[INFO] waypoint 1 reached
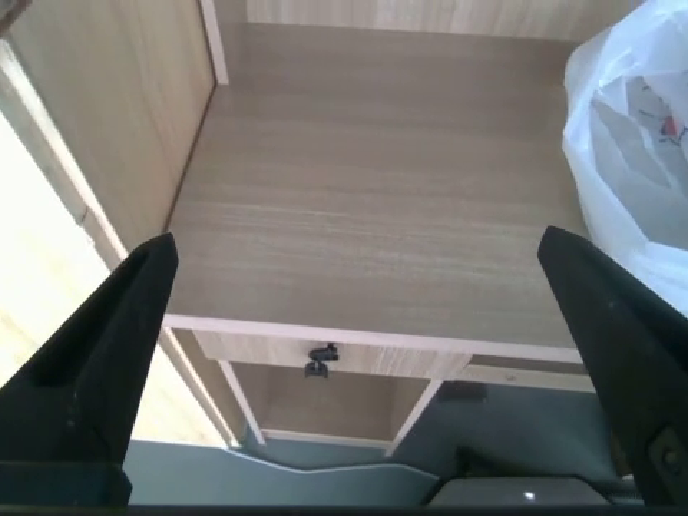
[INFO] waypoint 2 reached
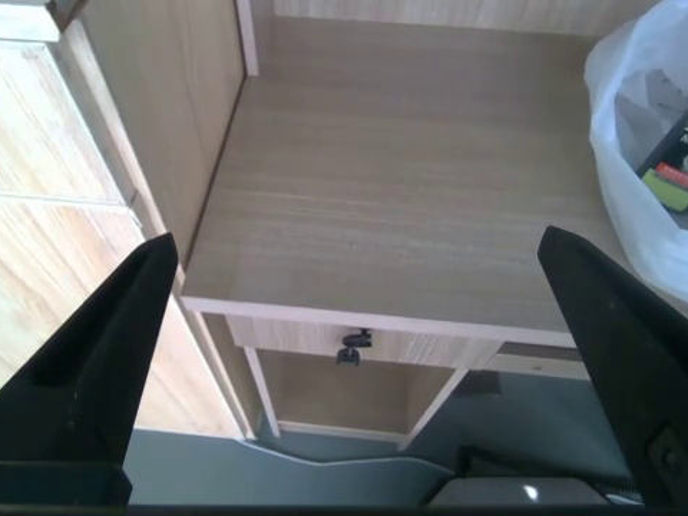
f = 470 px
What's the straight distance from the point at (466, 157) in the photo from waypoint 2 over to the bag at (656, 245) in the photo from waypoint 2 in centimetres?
My estimate is 20.4 centimeters.
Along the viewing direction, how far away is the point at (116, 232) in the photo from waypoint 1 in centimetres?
Its depth is about 35.1 centimeters.
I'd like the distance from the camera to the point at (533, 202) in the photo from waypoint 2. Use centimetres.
Depth: 50.2 centimeters.
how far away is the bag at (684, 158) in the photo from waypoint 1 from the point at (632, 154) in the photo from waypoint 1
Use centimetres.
Somewhere around 5.0 centimeters.
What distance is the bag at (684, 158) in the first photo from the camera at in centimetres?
Roughly 53.1 centimeters.
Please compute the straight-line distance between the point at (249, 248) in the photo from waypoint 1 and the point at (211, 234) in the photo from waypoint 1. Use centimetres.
Around 4.2 centimeters.
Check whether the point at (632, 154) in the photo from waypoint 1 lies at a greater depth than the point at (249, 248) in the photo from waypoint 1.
yes
